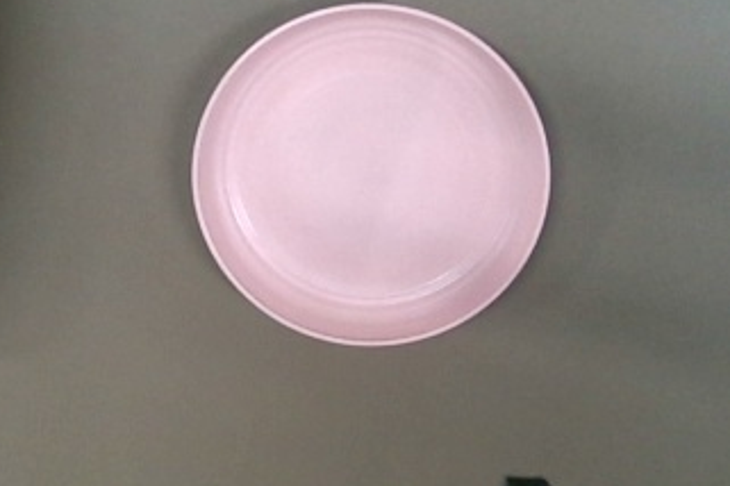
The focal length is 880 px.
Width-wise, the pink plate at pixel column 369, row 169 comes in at 20.1 cm.
